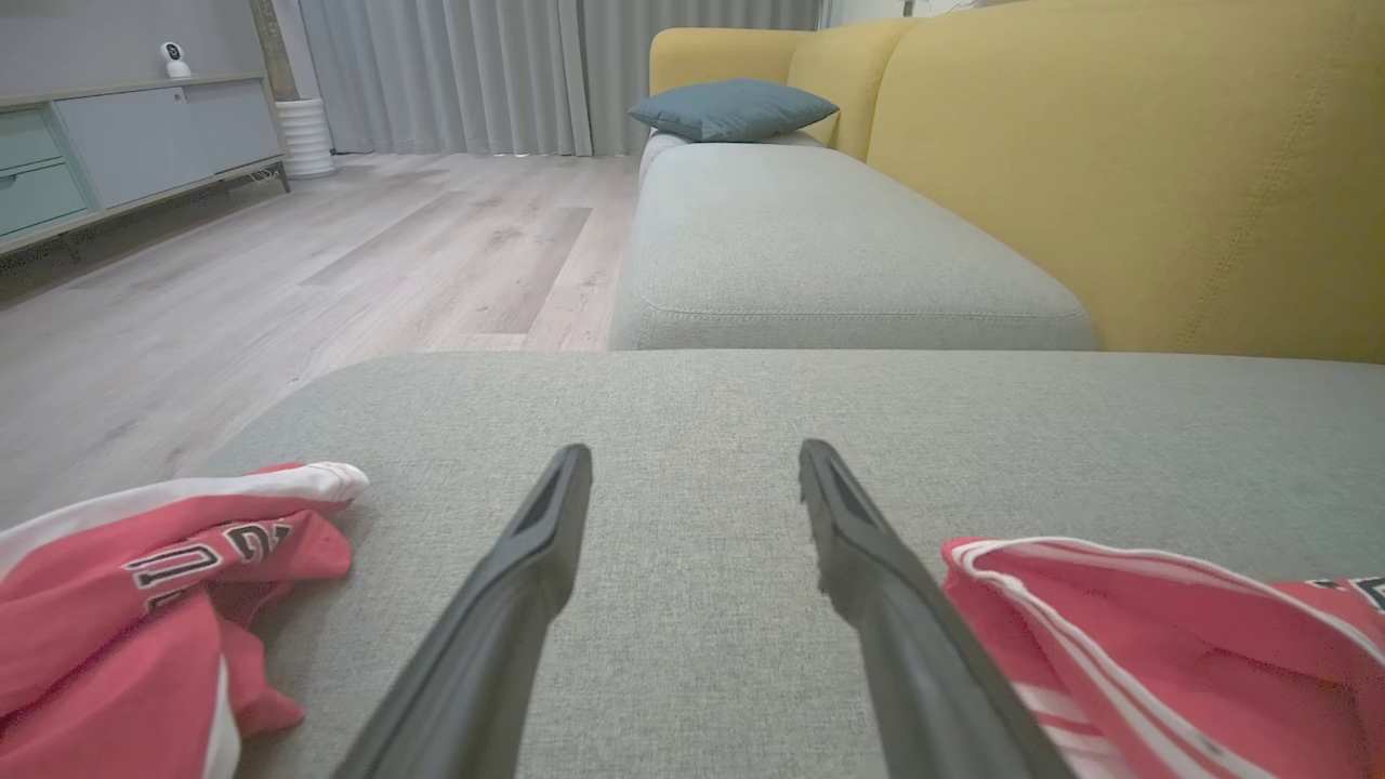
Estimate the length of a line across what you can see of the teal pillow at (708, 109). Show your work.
Actual size ≈ 65.1 cm
Edges: (630, 109), (836, 109)
Size in pixels = 836 - 630 = 206 px
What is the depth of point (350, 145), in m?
3.345
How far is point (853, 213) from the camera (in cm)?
77.7
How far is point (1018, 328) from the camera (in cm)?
57.9
